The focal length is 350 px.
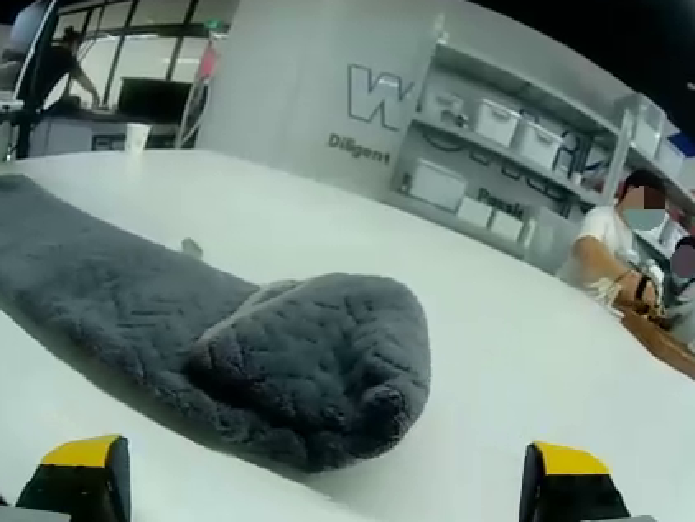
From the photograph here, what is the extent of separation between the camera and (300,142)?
2.78 meters

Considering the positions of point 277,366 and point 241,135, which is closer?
point 277,366

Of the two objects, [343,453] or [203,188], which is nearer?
[343,453]

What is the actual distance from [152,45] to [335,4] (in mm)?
2343

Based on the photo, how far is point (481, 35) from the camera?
237.0 centimetres

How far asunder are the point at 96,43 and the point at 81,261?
16.997 ft

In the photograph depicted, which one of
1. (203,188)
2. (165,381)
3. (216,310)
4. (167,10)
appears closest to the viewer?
(165,381)

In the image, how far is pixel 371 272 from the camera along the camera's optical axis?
46.0 centimetres

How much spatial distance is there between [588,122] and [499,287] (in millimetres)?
2342

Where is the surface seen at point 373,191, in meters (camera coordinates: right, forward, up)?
(0.216, 2.855, 0.573)

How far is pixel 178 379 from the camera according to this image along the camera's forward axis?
0.527 feet

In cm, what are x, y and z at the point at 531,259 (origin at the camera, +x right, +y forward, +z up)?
(96.9, 166.0, 2.4)

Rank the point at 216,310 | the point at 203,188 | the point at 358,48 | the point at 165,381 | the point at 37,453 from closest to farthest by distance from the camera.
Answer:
the point at 37,453 → the point at 165,381 → the point at 216,310 → the point at 203,188 → the point at 358,48

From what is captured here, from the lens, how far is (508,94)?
2430 millimetres

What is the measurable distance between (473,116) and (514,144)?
0.33 m

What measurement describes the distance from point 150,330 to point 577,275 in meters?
1.45

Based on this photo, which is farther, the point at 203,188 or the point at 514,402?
the point at 203,188

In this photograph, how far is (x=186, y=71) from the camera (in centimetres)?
318.1

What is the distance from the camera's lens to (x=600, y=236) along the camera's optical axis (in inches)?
45.07

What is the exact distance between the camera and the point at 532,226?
235.6cm

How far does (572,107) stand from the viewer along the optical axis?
76.43 inches

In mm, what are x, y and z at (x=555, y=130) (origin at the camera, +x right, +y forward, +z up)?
(1794, 2453, 1132)

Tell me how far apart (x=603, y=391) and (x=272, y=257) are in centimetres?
46.6
